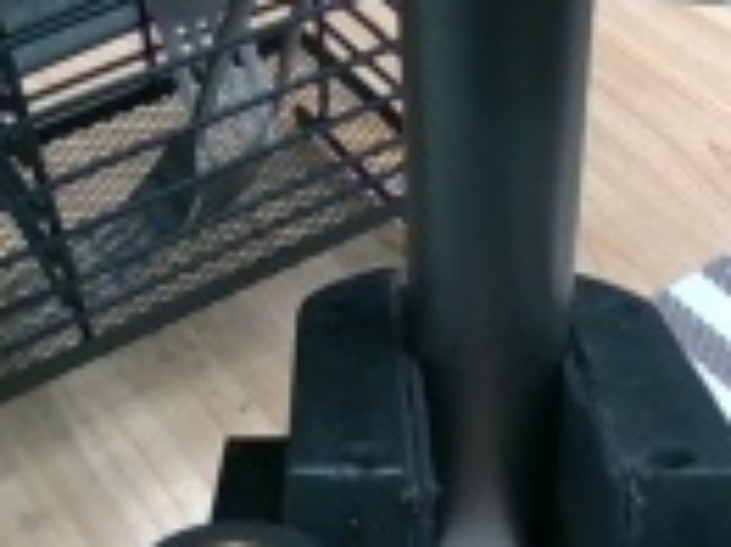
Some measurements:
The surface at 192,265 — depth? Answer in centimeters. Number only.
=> 30.4
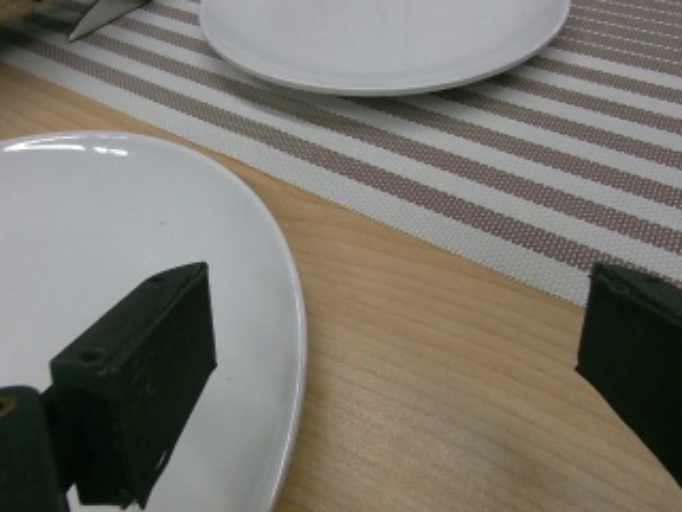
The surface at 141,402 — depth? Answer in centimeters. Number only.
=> 6.7
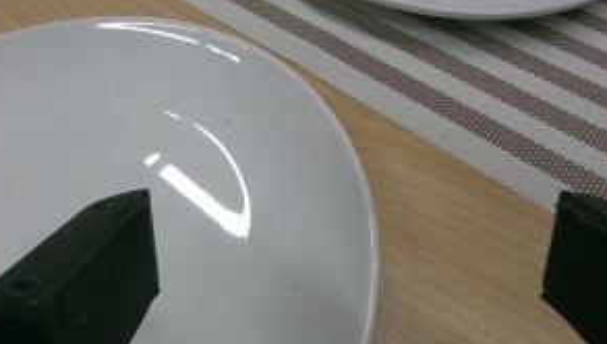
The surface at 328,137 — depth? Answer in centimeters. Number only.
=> 14.8
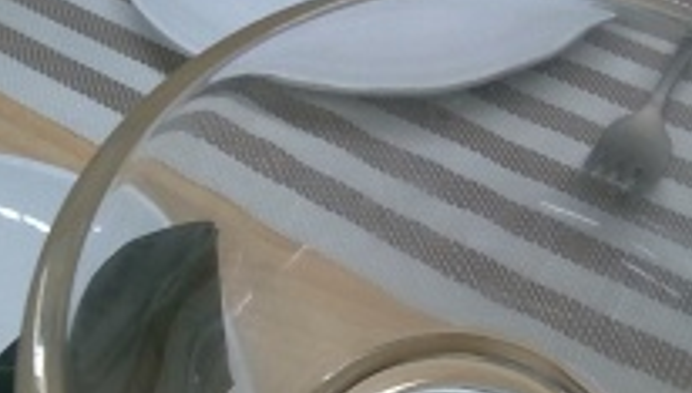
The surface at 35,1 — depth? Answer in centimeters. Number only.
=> 29.6
